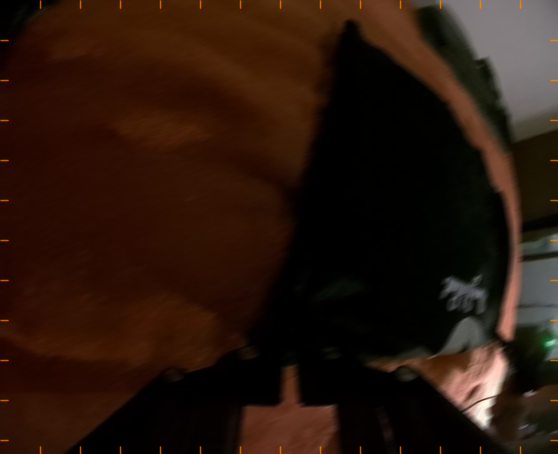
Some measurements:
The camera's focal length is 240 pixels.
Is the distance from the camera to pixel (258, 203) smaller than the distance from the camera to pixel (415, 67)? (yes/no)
yes
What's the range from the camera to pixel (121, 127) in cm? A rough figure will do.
10 cm
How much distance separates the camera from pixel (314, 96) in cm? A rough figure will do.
15 cm
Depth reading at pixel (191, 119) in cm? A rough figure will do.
12 cm
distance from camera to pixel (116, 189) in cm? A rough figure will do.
10 cm
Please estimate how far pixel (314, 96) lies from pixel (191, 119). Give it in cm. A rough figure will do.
9 cm
